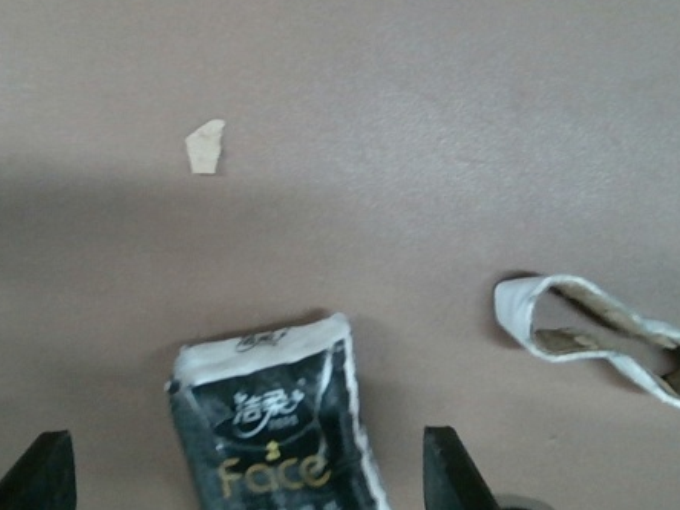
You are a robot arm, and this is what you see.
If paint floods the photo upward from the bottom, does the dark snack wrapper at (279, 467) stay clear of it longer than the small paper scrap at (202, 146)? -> no
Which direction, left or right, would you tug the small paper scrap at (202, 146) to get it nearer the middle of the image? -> right
